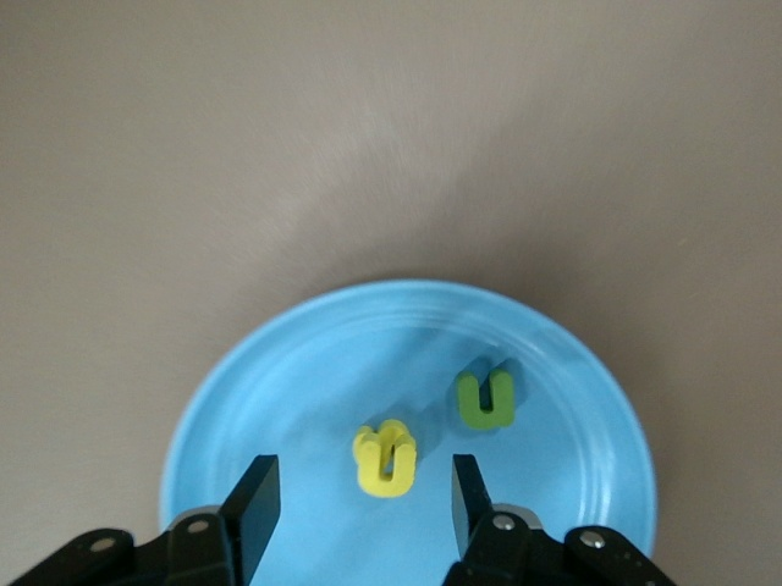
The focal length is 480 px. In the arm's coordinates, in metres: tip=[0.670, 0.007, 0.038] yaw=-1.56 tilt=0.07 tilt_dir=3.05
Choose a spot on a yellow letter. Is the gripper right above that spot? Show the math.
Yellow letter: pixel (386, 458)
Spot straight below the gripper: (369, 442)
Gap right in the image ~ 0.006 m
Gap up in the image ~ -0.008 m
Image right, in the arm's axes = (cos(yaw), sin(yaw)) = (cos(-1.56), sin(-1.56)) = (0.011, -1.000)
Image up, in the arm's axes = (-sin(yaw), cos(yaw)) = (1.000, 0.011)
Move = gap right * image right + gap up * image up = 0.006 * (0.011, -1.000) + (-0.008) * (1.000, 0.011) = (-0.008, -0.006) m
Goal = tip + move = (0.670, 0.007) + (-0.008, -0.006) = (0.662, 0.001) m
Distance to move = sqrt((-0.008)**2 + (-0.006)**2) = 0.010 m
Lined up (within 0.02 m)? 0.010 < 0.02, so yes
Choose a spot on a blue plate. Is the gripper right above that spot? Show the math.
Blue plate: pixel (244, 391)
Spot straight below the gripper: (369, 442)
Gap right in the image ~ -0.050 m
Gap up in the image ~ 0.022 m
Image right, in the arm's axes = (cos(yaw), sin(yaw)) = (cos(-1.56), sin(-1.56)) = (0.011, -1.000)
Image up, in the arm's axes = (-sin(yaw), cos(yaw)) = (1.000, 0.011)
Move = gap right * image right + gap up * image up = -0.050 * (0.011, -1.000) + 0.022 * (1.000, 0.011) = (0.021, 0.050) m
Goal = tip + move = (0.670, 0.007) + (0.021, 0.050) = (0.691, 0.057) m
Distance to move = sqrt(0.021**2 + 0.050**2) = 0.054 m
Lined up (within 0.02 m)? 0.054 >= 0.02, so no
